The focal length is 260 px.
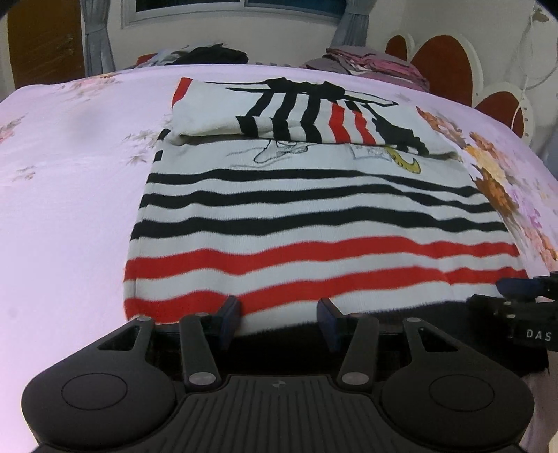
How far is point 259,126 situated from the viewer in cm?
28.0

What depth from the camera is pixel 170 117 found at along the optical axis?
32.7 cm

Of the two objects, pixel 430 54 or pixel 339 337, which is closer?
pixel 339 337

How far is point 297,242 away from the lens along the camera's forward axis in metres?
0.202

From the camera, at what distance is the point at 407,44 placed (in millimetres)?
1262

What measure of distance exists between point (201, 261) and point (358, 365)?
13.9 cm

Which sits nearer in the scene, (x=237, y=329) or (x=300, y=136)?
(x=237, y=329)

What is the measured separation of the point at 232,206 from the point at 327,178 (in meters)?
0.103

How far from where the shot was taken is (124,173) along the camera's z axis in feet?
0.779

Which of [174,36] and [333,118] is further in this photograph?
[174,36]

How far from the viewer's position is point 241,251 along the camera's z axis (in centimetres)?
19.1

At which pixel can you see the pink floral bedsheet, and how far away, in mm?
[70,174], 225 mm

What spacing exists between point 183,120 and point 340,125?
0.202 m

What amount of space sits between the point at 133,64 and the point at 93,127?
1.711 metres

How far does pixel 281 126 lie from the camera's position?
0.943 ft

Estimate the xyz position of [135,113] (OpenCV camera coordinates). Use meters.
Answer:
(-0.228, -0.202, 0.328)

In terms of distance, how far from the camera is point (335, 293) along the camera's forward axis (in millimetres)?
174

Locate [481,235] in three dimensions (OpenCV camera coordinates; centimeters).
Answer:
(23.8, -0.8, 24.4)
